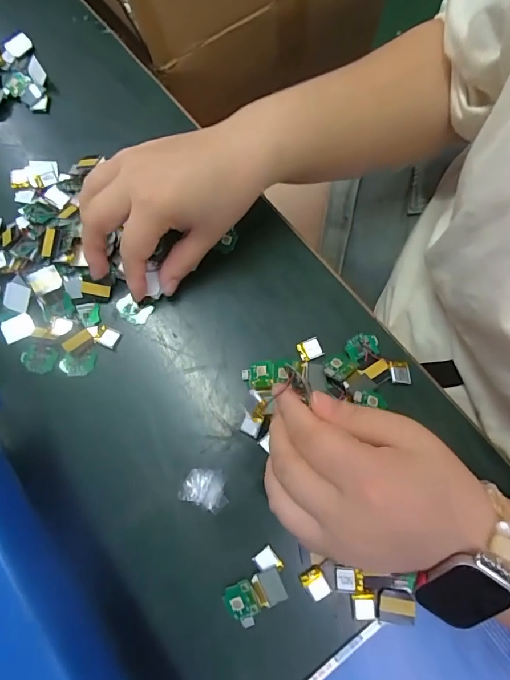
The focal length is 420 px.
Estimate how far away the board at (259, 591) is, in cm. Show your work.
Edges: (228, 609), (283, 566)
Real span ≈ 4.5 cm
Span in the image = √((283 - 228)² + (609 - 566)²) = 70 px
Depth = focal length · real span / span in the image = 420 · 4.5 / 70 = 27.0 cm
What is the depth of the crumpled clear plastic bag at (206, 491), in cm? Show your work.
Edges: (178, 496), (226, 496)
Real span ≈ 3.3 cm
Span in the image = 226 - 178 = 48 px
Depth = focal length · real span / span in the image = 420 · 3.3 / 48 = 28.9 cm
